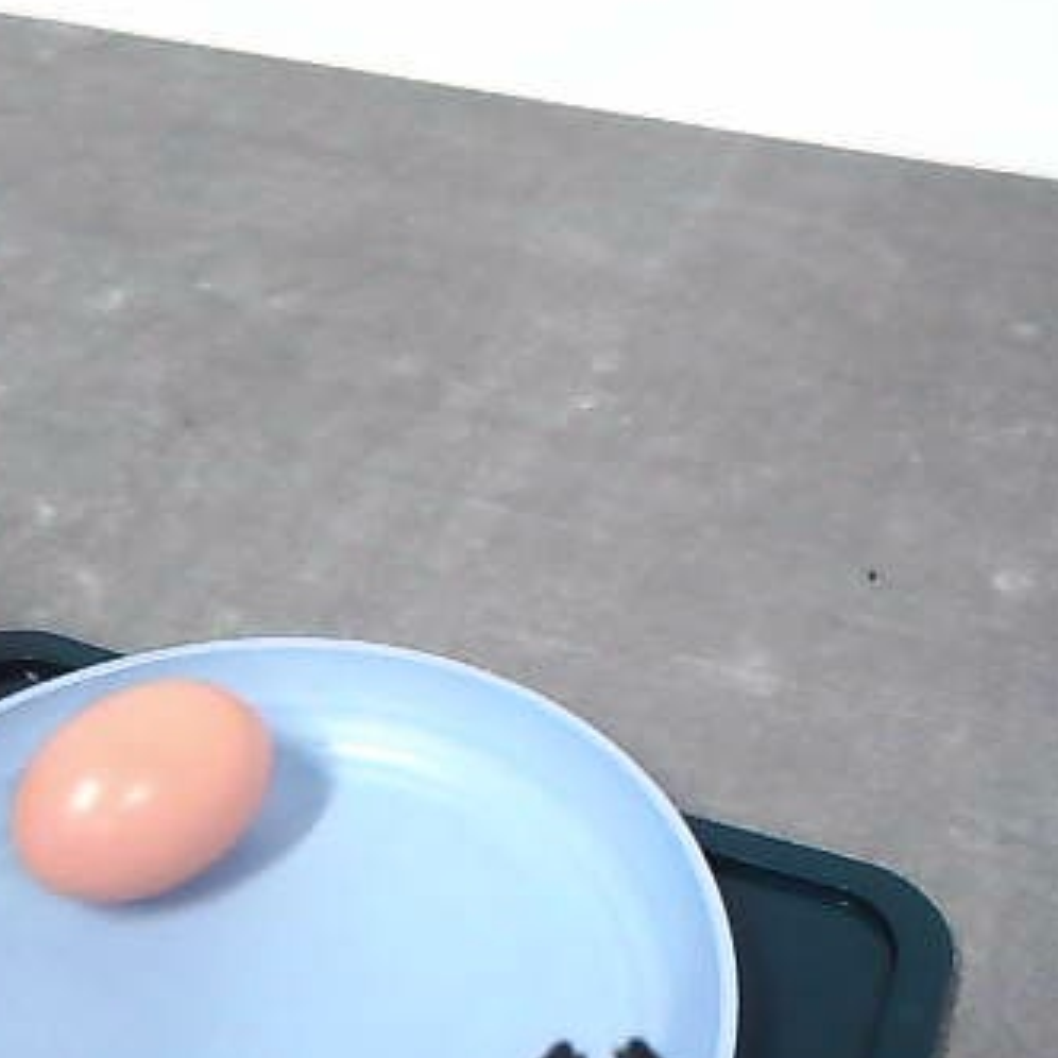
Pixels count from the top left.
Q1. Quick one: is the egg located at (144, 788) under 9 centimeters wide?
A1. yes

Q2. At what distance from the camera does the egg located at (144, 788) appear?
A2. Roughly 0.30 meters.

